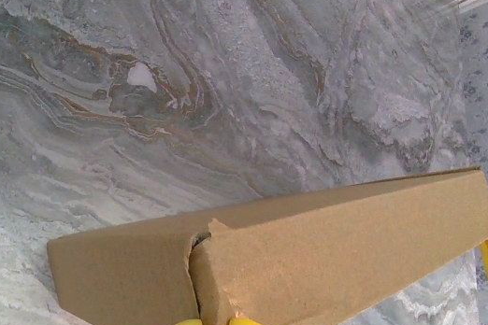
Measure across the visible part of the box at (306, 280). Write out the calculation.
Real size: about 18.0 cm
Edges: (86, 320), (462, 253)
Apparent size = sqrt((462 - 86)^2 + (320 - 253)^2) = 382 px
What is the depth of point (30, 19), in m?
0.20
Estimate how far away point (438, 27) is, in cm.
56.3
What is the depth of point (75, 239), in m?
0.17
